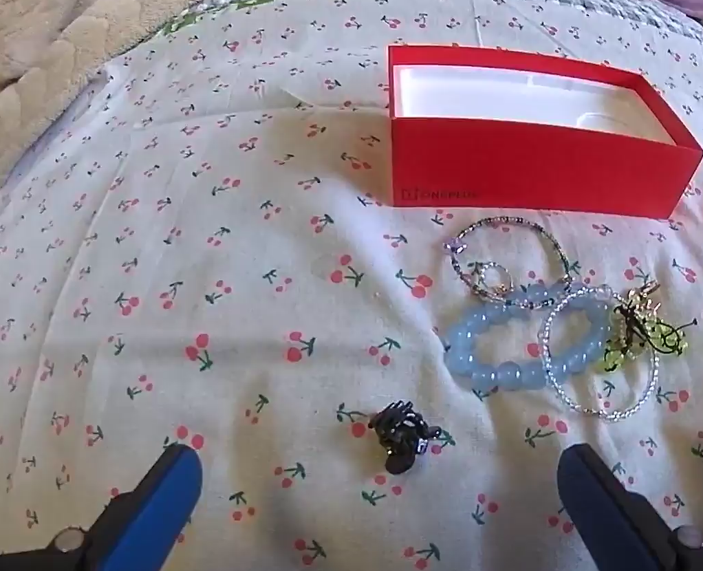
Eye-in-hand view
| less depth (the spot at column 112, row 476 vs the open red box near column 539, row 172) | spot at column 112, row 476 |
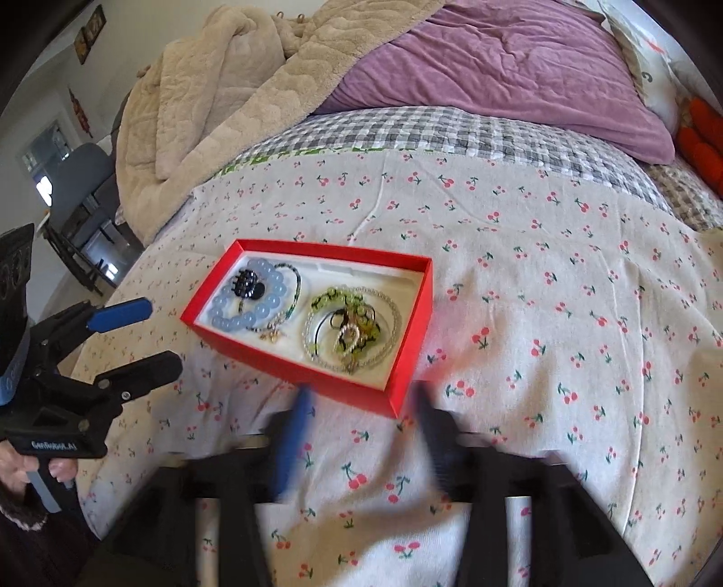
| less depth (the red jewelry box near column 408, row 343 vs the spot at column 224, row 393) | red jewelry box near column 408, row 343 |
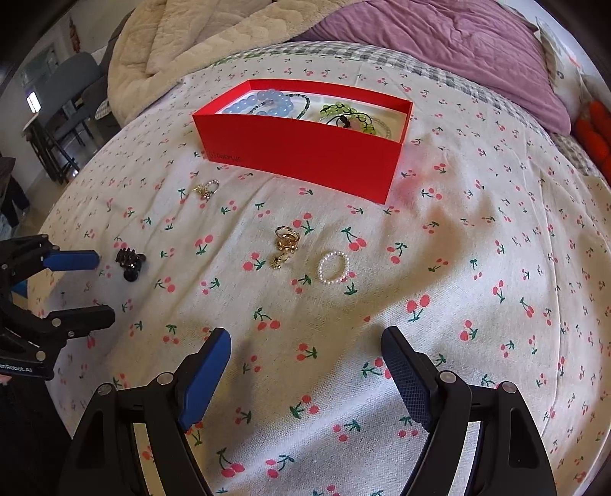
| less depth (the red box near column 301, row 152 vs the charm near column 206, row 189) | red box |
